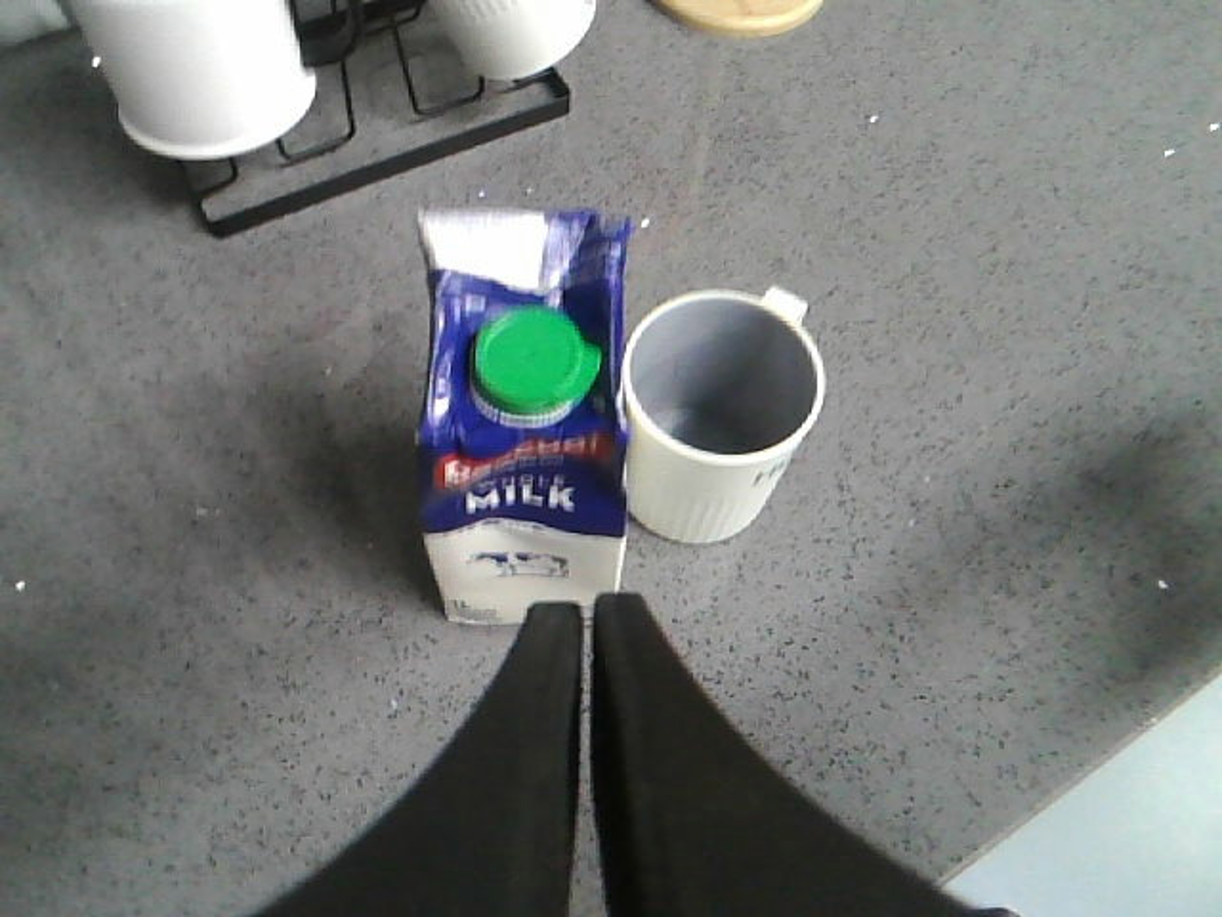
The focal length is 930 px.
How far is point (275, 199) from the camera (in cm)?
52.8
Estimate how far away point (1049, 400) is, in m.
0.486
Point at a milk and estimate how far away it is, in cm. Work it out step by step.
Location: (520, 461)
Endpoints: (424, 417), (623, 417)
Size in the image = 623 − 424 = 199 px
Real size ≈ 5.7 cm
Depth = focal length × real size ÷ size in the image = 930 × 5.7 ÷ 199 = 26.6 cm
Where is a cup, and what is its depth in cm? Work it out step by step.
Location: (720, 409)
Endpoints: (724, 291), (724, 539)
Size in the image = 539 − 291 = 248 px
Real size ≈ 11.6 cm
Depth = focal length × real size ÷ size in the image = 930 × 11.6 ÷ 248 = 43.5 cm
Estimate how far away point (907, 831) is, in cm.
38.9
